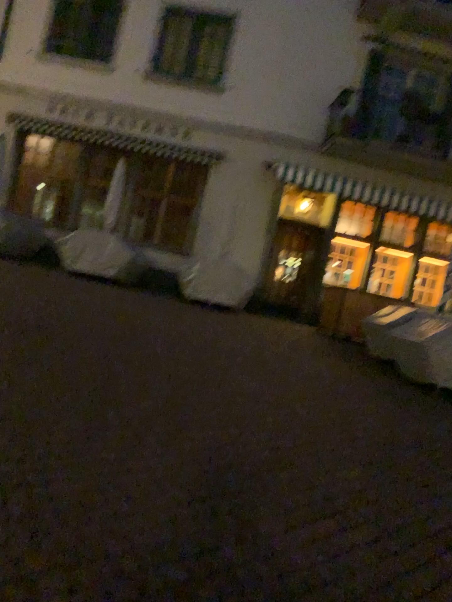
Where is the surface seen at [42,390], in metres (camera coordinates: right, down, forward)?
(-1.15, 0.61, 3.16)

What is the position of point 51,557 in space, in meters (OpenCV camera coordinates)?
(-0.63, 0.96, 1.83)

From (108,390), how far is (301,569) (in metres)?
1.81

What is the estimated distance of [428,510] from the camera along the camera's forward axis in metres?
2.81

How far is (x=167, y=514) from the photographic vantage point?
7.41ft

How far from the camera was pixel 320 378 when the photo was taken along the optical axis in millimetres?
4910

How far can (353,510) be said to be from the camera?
2740 millimetres

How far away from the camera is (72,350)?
390 centimetres

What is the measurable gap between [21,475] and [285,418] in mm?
2035

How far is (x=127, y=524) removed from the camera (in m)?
2.14

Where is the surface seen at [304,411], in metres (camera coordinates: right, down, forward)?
(0.62, 0.92, 3.95)

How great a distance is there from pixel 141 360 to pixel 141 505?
1955 millimetres

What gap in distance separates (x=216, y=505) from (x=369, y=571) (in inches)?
29.1

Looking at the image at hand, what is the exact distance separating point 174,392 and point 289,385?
120cm

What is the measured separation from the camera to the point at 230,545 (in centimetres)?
211

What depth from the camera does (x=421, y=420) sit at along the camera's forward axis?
4332mm

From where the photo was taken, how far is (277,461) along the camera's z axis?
313 centimetres
